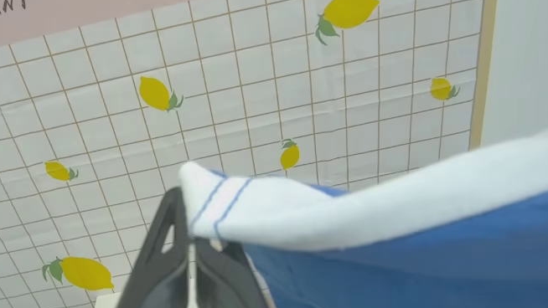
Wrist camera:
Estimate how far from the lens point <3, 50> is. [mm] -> about 477mm
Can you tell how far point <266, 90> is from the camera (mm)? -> about 605mm
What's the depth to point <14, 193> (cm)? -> about 56.5cm
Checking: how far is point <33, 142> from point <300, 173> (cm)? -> about 41.5cm
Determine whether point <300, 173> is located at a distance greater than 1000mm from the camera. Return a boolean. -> false
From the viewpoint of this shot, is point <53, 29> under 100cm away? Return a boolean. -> true
